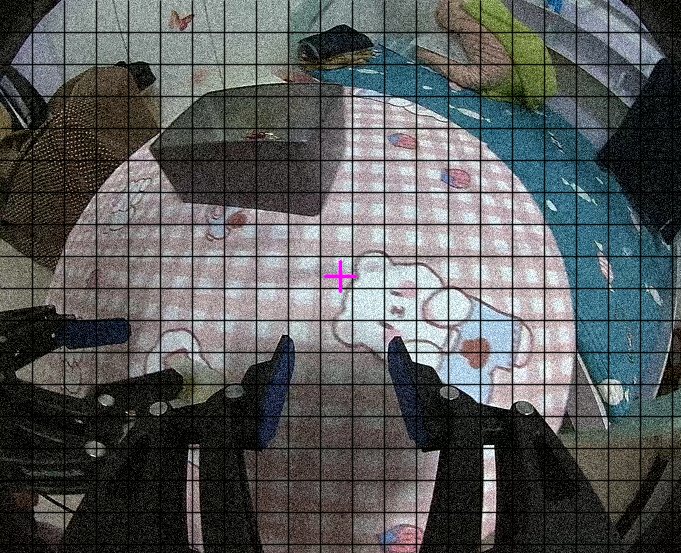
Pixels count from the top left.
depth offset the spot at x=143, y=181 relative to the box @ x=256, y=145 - 9.6 centimeters
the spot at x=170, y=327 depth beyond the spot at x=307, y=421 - 2.6 centimeters
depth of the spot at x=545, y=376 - 13.0 centimeters
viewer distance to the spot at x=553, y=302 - 15.3 centimeters
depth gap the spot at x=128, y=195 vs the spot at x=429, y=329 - 7.4 centimeters
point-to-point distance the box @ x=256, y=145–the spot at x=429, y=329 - 15.3 centimeters
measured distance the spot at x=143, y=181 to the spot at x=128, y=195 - 2.6 centimeters
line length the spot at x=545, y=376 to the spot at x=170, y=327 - 26.7 centimeters
